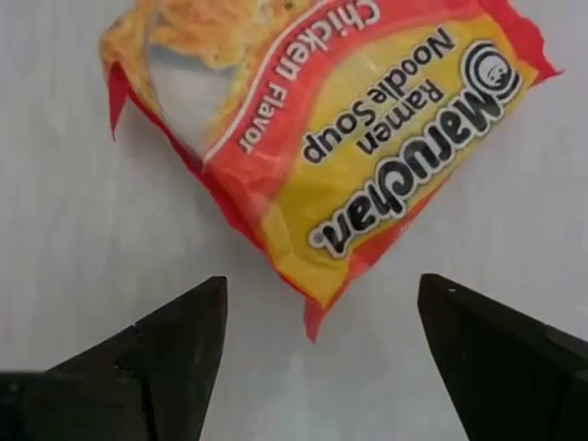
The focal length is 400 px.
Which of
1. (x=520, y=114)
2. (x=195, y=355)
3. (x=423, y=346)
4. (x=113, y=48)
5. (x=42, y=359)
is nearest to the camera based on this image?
(x=195, y=355)

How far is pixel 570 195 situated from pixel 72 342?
20.4 cm

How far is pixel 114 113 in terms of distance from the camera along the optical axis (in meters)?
0.124

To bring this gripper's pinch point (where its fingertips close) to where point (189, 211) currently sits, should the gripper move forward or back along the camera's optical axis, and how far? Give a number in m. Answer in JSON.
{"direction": "forward", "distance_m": 0.032}

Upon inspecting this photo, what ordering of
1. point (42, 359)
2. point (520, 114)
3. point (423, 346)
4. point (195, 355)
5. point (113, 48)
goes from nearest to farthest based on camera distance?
point (195, 355), point (113, 48), point (42, 359), point (423, 346), point (520, 114)

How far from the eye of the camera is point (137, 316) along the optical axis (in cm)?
13.4

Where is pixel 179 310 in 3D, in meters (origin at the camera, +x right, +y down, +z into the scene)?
(-0.023, 0.018, 0.080)

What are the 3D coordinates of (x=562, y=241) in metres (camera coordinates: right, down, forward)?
(0.113, 0.009, 0.169)

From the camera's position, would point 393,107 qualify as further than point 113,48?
Yes

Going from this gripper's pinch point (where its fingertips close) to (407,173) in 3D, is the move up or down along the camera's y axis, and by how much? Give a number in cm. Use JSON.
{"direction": "up", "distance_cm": 3.4}

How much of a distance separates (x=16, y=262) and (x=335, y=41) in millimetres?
127

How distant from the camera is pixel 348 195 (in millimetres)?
119

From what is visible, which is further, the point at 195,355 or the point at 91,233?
the point at 91,233

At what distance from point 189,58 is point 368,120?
5.6cm

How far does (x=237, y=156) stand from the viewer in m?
0.109

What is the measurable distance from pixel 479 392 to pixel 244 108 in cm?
9.0

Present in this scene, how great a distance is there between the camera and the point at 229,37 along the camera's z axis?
115mm

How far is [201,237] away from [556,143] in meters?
0.156

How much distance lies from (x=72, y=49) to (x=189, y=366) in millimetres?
127

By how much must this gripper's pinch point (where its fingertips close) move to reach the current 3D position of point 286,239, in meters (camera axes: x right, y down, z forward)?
(-0.010, -0.014, 0.003)

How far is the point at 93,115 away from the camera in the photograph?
139 millimetres

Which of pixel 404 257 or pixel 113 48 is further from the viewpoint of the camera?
pixel 404 257

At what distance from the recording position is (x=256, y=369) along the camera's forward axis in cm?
13.9

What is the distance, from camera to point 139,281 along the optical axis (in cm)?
13.5

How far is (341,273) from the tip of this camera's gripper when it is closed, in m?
0.011

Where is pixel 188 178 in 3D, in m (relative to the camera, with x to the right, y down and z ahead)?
(-0.039, -0.015, 0.143)

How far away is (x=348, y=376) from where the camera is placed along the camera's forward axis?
0.475 feet
